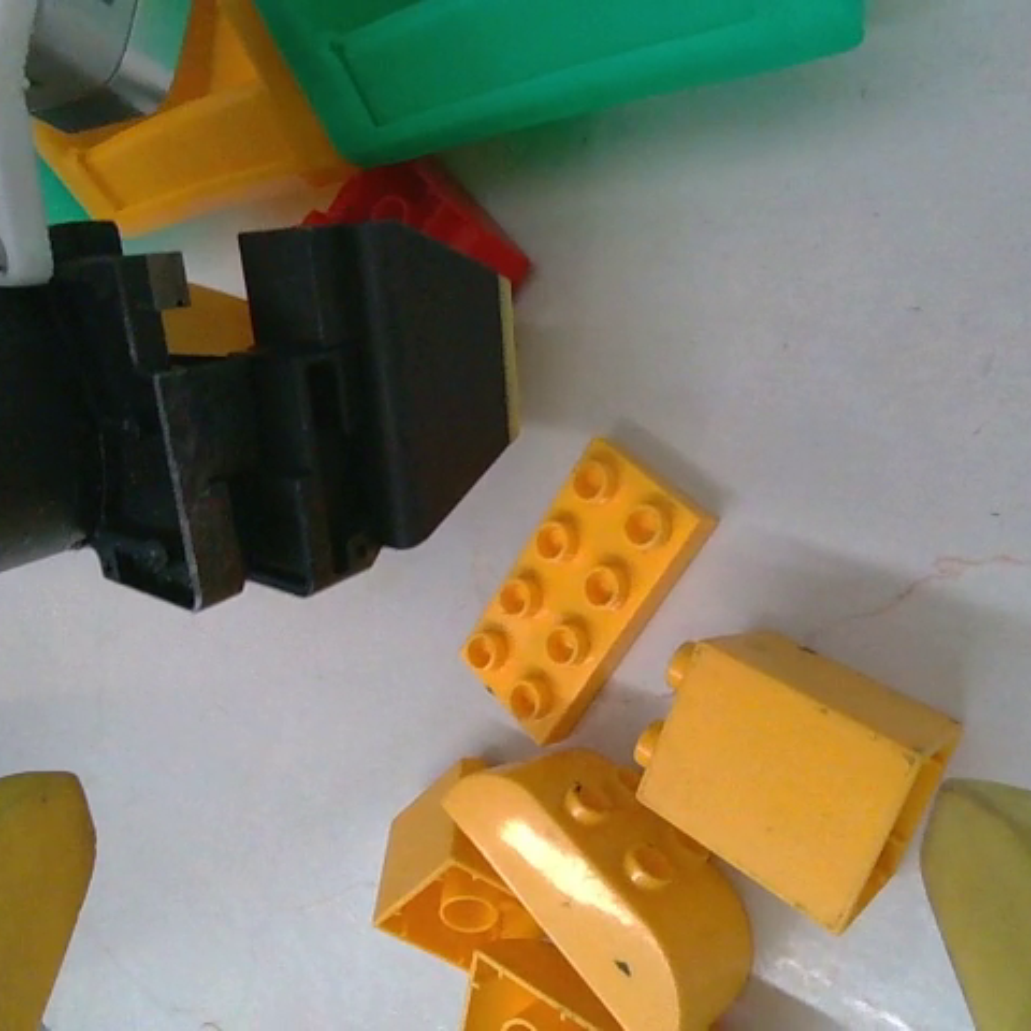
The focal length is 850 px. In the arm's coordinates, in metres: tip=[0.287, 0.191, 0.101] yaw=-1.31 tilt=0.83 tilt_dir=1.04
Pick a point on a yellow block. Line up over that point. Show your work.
Yellow block: pixel (795, 774)
Where the gripper would land: (719, 746)
Gap right in the image ≈ 0.013 m
Gap up in the image ≈ -0.003 m
Image right, in the arm's axes = (cos(yaw), sin(yaw)) = (cos(-1.31), sin(-1.31)) = (0.258, -0.966)
Image up, in the arm's axes = (-sin(yaw), cos(yaw)) = (0.966, 0.258)
Move = gap right × image right + gap up × image up = 0.013 × (0.258, -0.966) + (-0.003) × (0.966, 0.258) = (0.000, -0.013) m
New position = tip + move = (0.287, 0.191) + (0.000, -0.013) = (0.287, 0.178) m
Length of the move = √(0.000² + (-0.013)²) = 0.013 m
Lined up already (within 0.02 m)? 0.013 < 0.02, so yes
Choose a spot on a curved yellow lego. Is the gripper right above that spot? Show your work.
Curved yellow lego: pixel (587, 881)
Where the gripper would land: (719, 746)
Gap right in the image ≈ -0.026 m
Gap up in the image ≈ -0.027 m
Image right, in the arm's axes = (cos(yaw), sin(yaw)) = (cos(-1.31), sin(-1.31)) = (0.258, -0.966)
Image up, in the arm's axes = (-sin(yaw), cos(yaw)) = (0.966, 0.258)
Move = gap right × image right + gap up × image up = -0.026 × (0.258, -0.966) + (-0.027) × (0.966, 0.258) = (-0.033, 0.018) m
New position = tip + move = (0.287, 0.191) + (-0.033, 0.018) = (0.254, 0.209) m
Length of the move = √((-0.033)² + 0.018²) = 0.038 m
Lined up (within 0.02 m)? 0.038 ≥ 0.02, so no
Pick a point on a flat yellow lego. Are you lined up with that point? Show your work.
Flat yellow lego: pixel (587, 585)
Where the gripper would land: (719, 746)
Gap right in the image ≈ -0.037 m
Gap up in the image ≈ 0.027 m
Image right, in the arm's axes = (cos(yaw), sin(yaw)) = (cos(-1.31), sin(-1.31)) = (0.258, -0.966)
Image up, in the arm's axes = (-sin(yaw), cos(yaw)) = (0.966, 0.258)
Move = gap right × image right + gap up × image up = -0.037 × (0.258, -0.966) + 0.027 × (0.966, 0.258) = (0.017, 0.043) m
New position = tip + move = (0.287, 0.191) + (0.017, 0.043) = (0.304, 0.234) m
Length of the move = √(0.017² + 0.043²) = 0.046 m
Lined up (within 0.02 m)? 0.046 ≥ 0.02, so no
